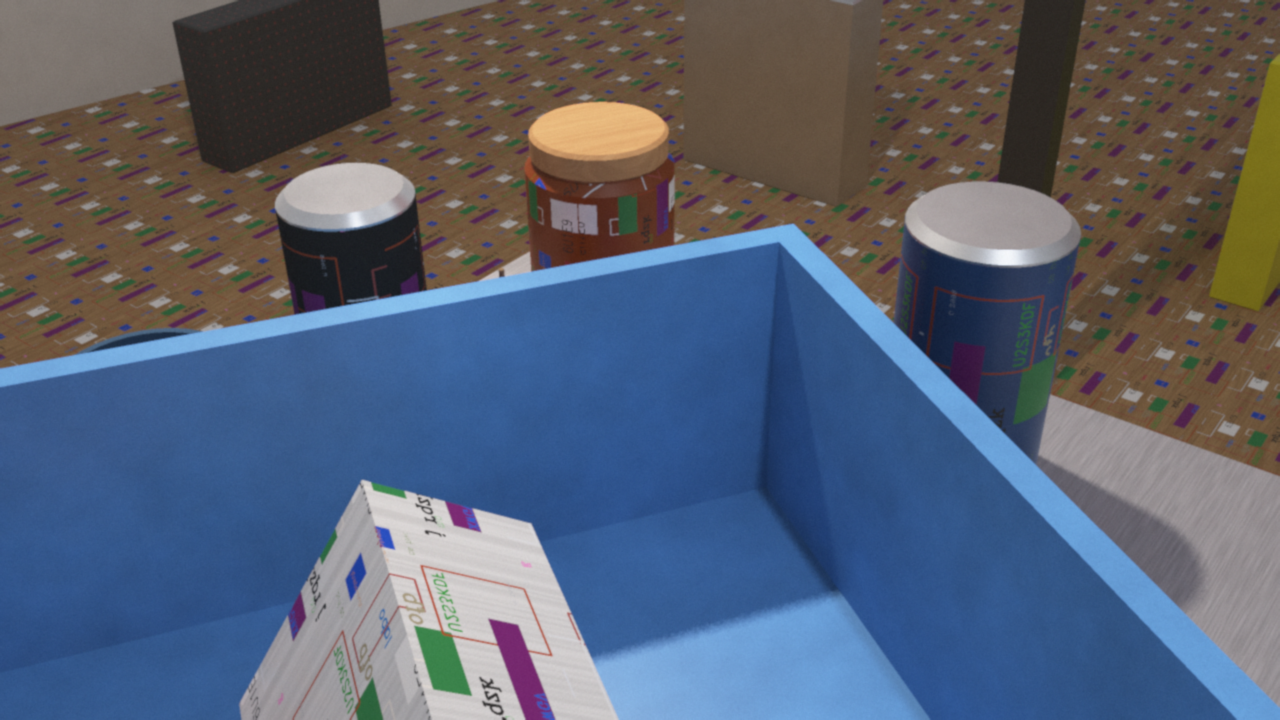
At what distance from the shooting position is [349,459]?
0.474 m

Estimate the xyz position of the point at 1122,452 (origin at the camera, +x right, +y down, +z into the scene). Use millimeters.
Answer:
(212, 41, 576)

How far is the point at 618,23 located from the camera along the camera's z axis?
377.5 centimetres

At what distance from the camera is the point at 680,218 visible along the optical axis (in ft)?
8.994

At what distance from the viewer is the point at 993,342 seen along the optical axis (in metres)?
0.495

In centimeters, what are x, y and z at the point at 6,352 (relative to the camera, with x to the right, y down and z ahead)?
(-113.1, -1.3, 233.5)

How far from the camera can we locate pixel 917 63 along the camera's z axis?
347.9 centimetres

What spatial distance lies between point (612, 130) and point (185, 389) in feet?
0.909

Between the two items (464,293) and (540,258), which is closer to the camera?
(464,293)

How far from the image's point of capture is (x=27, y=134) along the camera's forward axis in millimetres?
3153

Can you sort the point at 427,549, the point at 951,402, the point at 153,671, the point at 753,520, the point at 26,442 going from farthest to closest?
the point at 753,520 > the point at 153,671 > the point at 26,442 > the point at 951,402 > the point at 427,549

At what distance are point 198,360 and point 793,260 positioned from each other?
0.692 feet

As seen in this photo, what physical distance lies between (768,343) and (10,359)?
84.52 inches

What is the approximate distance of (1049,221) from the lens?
497 mm

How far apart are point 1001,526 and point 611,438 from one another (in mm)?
177

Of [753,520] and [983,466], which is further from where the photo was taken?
[753,520]

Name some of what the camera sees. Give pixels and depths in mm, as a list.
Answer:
- jar [598, 184]: 627 mm

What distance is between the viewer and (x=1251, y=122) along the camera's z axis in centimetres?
312.5
